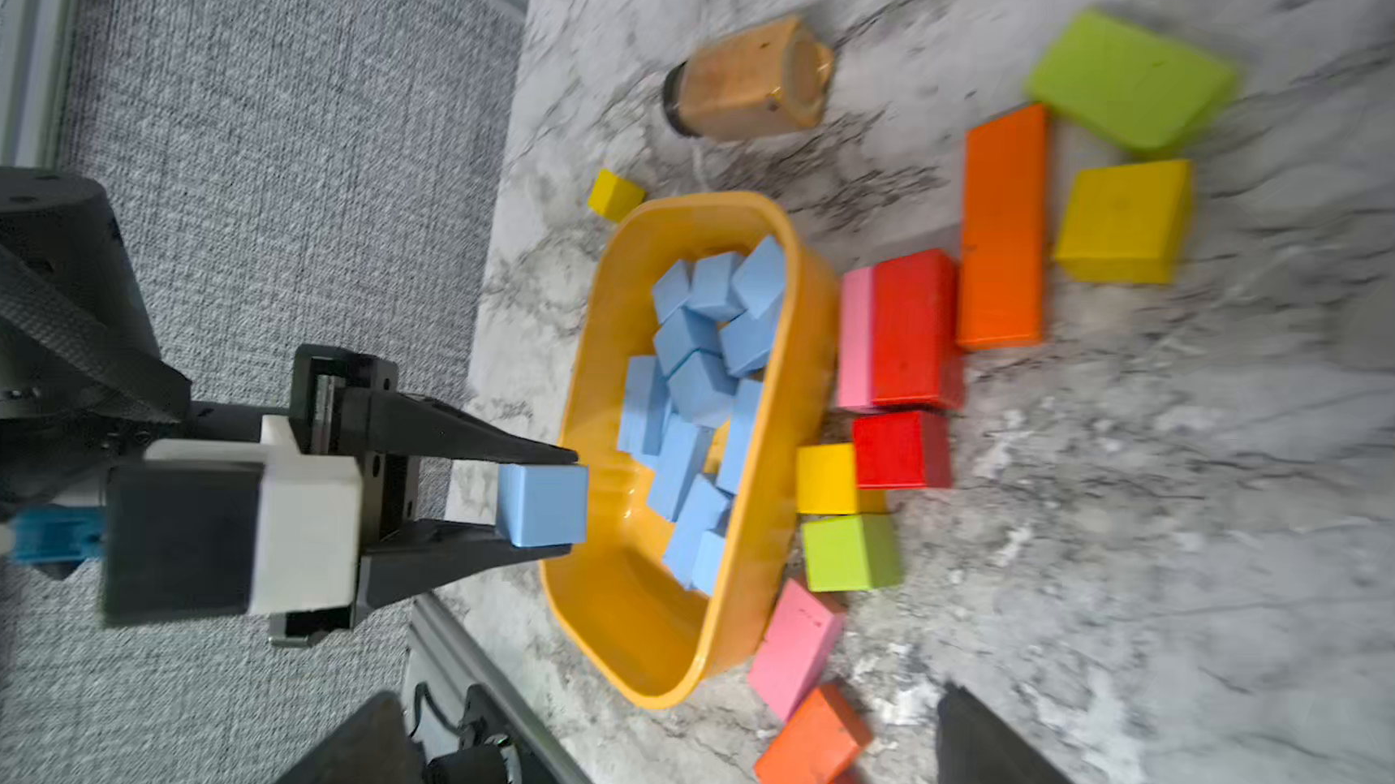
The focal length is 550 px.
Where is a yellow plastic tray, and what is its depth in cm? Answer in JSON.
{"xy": [661, 636], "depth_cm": 33.8}
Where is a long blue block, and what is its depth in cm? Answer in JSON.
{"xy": [688, 440], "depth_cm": 34.6}
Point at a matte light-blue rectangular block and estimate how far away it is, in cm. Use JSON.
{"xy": [764, 271], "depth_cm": 27.3}
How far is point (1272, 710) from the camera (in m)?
0.165
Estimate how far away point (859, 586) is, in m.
0.236
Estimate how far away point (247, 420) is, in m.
0.207
